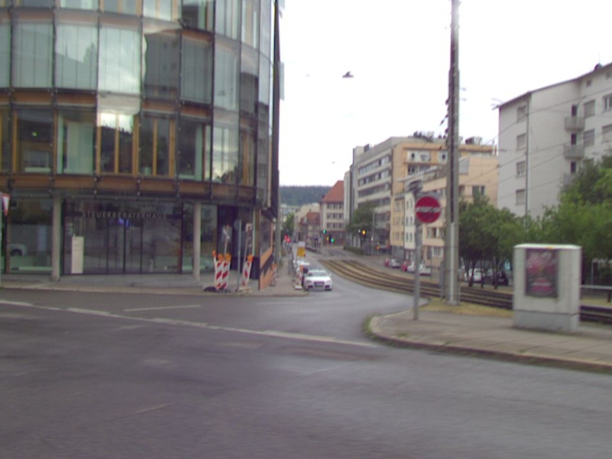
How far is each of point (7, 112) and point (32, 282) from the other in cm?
658

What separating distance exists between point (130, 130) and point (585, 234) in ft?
77.0

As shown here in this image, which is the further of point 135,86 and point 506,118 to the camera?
point 506,118

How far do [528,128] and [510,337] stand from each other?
198 ft

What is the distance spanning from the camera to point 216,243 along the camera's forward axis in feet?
106

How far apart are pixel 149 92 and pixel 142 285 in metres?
10.6

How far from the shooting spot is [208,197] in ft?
95.8

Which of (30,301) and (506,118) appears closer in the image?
(30,301)

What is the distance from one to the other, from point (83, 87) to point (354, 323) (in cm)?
1744

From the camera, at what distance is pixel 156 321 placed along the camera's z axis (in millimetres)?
13489

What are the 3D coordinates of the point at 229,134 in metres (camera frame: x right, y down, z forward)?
(-3.45, -4.21, 30.57)

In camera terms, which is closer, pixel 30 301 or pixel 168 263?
pixel 30 301

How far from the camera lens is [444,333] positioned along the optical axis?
35.5 feet

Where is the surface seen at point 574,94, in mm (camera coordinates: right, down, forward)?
(26748, -13087, 66967)

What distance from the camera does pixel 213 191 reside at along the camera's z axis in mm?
29774

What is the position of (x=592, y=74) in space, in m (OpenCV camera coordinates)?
(27.47, -14.40, 64.32)

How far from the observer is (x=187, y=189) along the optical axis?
28.7 meters

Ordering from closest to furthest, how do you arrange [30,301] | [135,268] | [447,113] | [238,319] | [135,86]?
[238,319] < [30,301] < [447,113] < [135,86] < [135,268]

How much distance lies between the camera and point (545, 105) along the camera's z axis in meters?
66.6

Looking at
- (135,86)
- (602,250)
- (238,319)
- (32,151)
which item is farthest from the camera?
(32,151)

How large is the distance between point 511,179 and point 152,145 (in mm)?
51174

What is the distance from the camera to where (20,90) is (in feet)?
86.5

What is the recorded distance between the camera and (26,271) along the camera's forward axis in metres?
31.6
